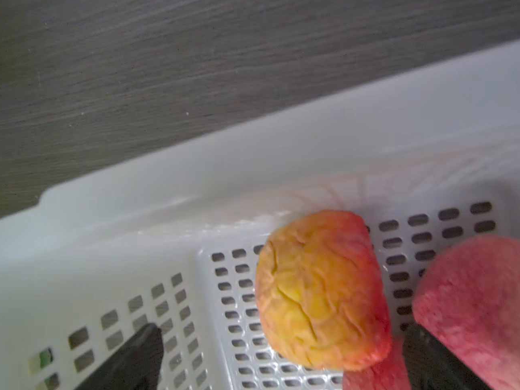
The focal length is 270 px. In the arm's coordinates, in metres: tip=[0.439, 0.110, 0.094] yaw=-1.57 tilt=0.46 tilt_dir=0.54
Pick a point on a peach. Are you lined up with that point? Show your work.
Peach: pixel (324, 317)
Where the gripper would land: (299, 319)
Gap right in the picture: about 0.010 m
Gap up in the picture: about 0.001 m
Picture right, in the arm's axes = (cos(yaw), sin(yaw)) = (cos(-1.57), sin(-1.57)) = (0.001, -1.000)
Picture up, in the arm's axes = (-sin(yaw), cos(yaw)) = (1.000, 0.001)
Move = gap right * picture right + gap up * picture up = 0.010 * (0.001, -1.000) + 0.001 * (1.000, 0.001) = (0.001, -0.010) m
Target = tip + move = (0.439, 0.110) + (0.001, -0.010) = (0.440, 0.100) m
Length of the move = sqrt(0.001^2 + (-0.010)^2) = 0.010 m
Lined up (within 0.02 m)? 0.010 < 0.02, so yes
